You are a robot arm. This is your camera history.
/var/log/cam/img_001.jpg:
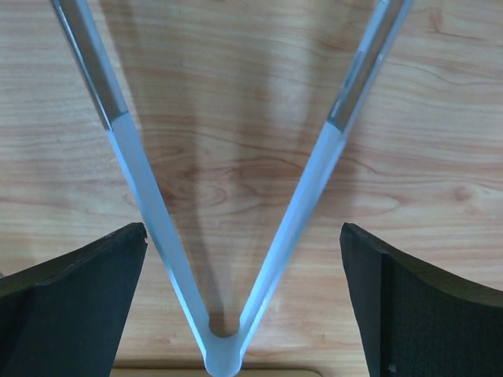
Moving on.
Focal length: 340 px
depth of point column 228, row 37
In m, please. 0.125 m
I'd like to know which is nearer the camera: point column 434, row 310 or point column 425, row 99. point column 434, row 310
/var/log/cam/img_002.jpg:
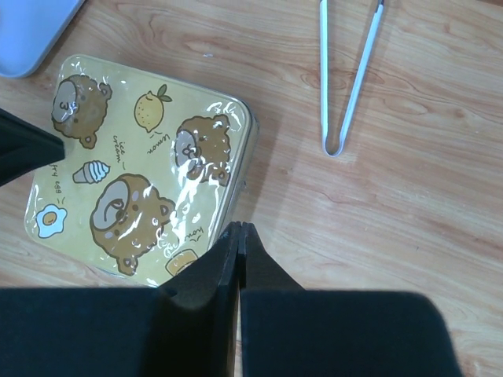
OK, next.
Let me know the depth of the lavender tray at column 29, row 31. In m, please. 0.361 m
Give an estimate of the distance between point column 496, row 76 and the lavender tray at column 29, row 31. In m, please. 0.483 m
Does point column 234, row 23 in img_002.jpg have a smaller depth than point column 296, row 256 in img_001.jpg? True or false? false
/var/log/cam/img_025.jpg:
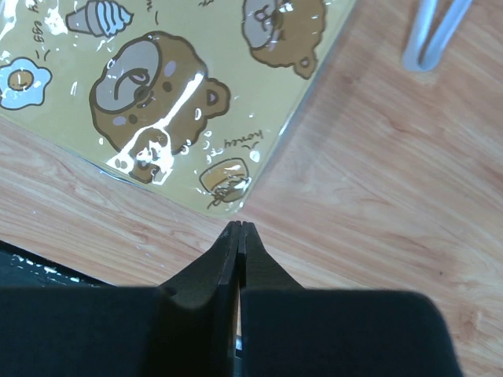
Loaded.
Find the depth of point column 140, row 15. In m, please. 0.194 m
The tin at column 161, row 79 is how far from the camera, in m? 0.202 m
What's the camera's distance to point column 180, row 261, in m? 0.313 m
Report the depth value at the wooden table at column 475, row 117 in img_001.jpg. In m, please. 0.145 m
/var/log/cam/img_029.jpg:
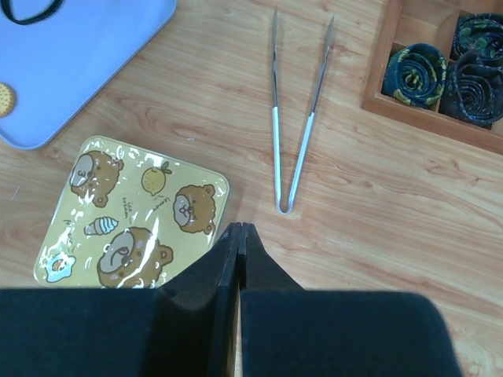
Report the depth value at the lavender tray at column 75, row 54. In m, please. 0.466 m
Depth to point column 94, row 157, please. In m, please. 0.396 m
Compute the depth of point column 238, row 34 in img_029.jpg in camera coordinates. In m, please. 0.494 m
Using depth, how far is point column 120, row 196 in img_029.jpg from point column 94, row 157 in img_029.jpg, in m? 0.055 m
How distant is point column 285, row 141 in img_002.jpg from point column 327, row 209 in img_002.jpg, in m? 0.083 m
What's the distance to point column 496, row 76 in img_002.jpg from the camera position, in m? 0.322 m
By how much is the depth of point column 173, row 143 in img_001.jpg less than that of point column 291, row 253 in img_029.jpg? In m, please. 0.316 m
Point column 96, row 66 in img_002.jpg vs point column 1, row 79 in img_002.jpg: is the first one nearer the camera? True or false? true
